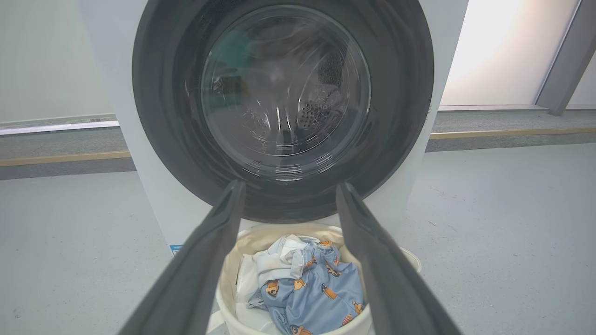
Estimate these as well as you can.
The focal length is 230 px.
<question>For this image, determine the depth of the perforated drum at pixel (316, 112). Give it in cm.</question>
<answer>~44.8 cm.</answer>
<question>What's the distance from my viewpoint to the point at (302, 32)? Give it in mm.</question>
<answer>~362 mm.</answer>
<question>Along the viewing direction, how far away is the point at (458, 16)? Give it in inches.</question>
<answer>~14.3 in.</answer>
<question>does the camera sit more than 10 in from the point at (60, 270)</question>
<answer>Yep.</answer>
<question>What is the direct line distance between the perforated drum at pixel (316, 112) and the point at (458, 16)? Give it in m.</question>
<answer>~0.282 m.</answer>
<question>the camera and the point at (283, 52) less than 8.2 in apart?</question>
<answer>Nope.</answer>
